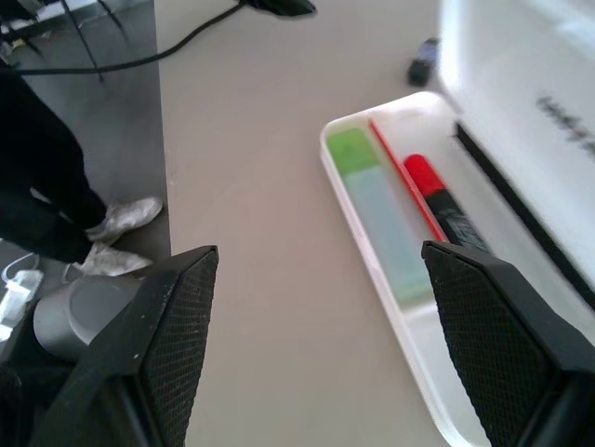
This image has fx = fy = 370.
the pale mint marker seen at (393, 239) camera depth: 19.8 centimeters.
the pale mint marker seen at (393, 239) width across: 2.3 centimeters.
